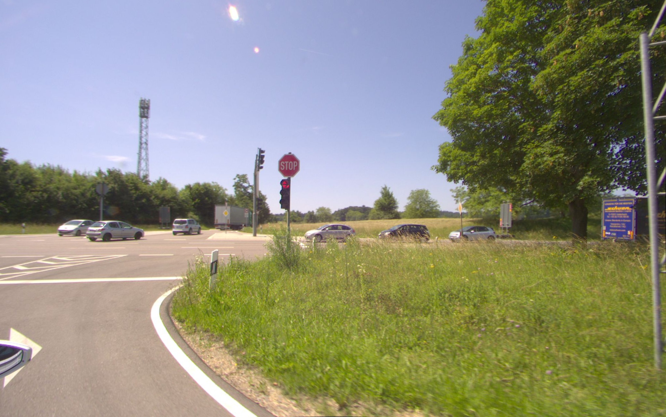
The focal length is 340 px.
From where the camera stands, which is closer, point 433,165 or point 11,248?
point 433,165

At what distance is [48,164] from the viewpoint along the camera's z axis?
57.8 m

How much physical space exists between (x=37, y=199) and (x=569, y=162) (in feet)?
206

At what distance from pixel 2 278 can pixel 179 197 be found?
6931 centimetres

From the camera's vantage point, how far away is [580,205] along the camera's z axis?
14.1 m

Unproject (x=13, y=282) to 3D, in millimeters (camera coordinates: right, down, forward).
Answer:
(-7914, 1607, 8418)

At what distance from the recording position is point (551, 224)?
48128mm

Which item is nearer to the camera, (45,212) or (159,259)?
(159,259)

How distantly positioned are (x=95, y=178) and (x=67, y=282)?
196 feet

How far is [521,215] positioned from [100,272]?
153 ft

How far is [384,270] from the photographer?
25.9 ft

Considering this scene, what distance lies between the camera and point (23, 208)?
1867 inches

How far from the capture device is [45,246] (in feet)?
62.4

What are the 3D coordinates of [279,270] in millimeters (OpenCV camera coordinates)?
(-1372, 1347, 8570)

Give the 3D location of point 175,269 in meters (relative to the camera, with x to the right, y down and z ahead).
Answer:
(-5.35, 1.77, 11.56)

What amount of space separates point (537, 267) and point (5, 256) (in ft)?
64.4

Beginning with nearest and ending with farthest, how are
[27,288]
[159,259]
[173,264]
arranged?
[27,288], [173,264], [159,259]

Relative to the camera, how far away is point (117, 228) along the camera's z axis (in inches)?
983

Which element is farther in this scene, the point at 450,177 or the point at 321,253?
the point at 450,177

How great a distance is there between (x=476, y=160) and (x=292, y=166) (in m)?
7.26

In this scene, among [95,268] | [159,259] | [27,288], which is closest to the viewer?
[27,288]

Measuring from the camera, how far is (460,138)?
18.4 m

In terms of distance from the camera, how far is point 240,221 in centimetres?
6164
